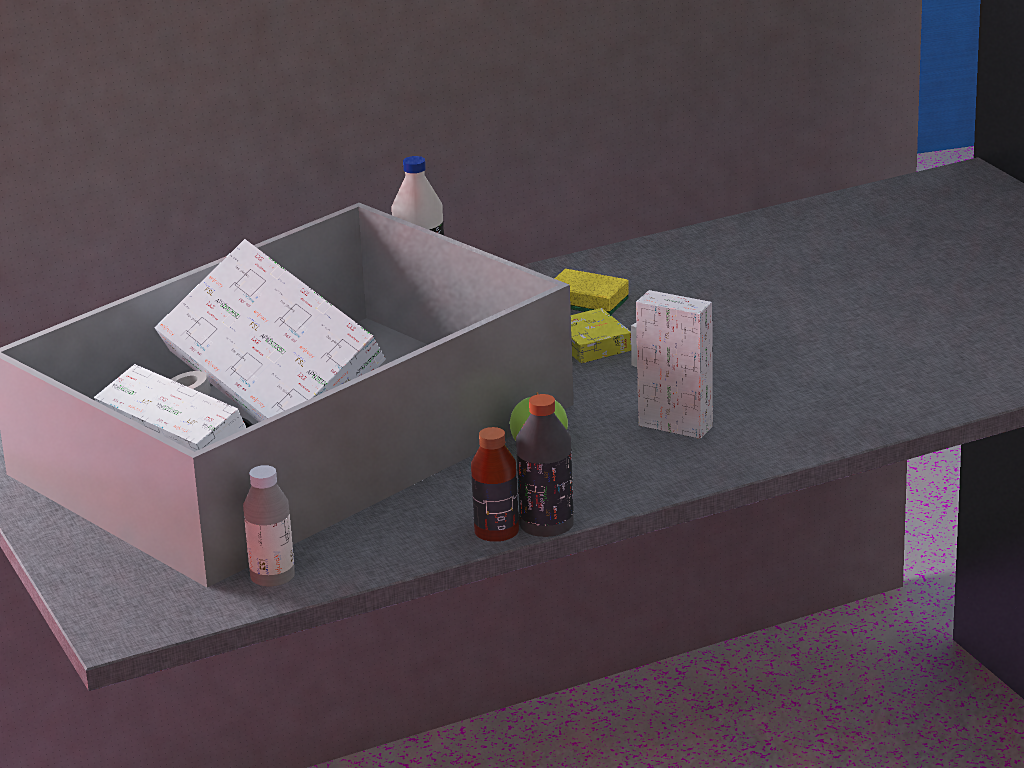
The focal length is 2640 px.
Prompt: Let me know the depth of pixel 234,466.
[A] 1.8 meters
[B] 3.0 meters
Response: [B] 3.0 meters

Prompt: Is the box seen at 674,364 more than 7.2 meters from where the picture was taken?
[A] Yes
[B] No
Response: [B] No

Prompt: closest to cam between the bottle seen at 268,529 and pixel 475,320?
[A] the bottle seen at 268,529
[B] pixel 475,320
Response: [A] the bottle seen at 268,529

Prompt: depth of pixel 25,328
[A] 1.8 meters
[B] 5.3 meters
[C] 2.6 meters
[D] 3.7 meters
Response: [D] 3.7 meters

